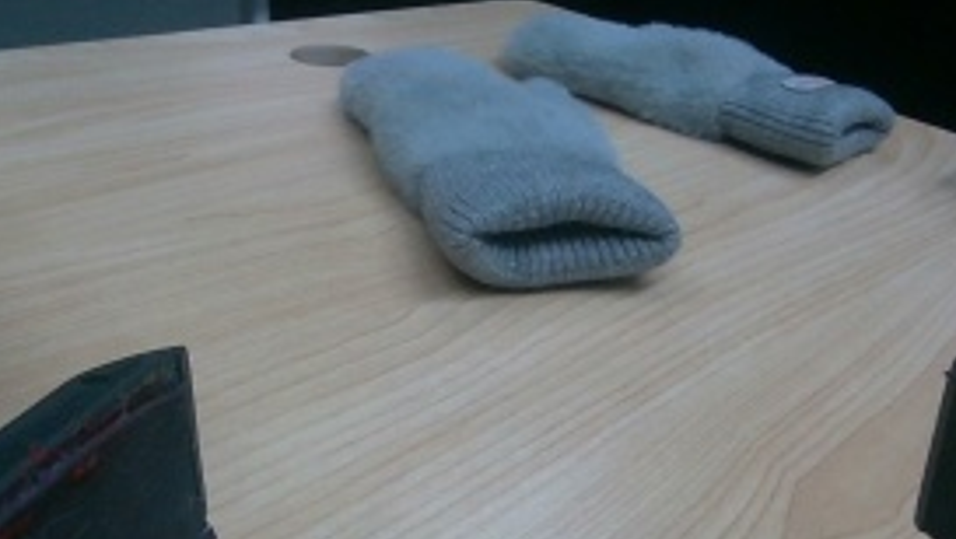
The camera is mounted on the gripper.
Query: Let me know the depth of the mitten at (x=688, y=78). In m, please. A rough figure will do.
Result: 0.40 m
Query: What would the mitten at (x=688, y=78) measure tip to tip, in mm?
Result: 210 mm
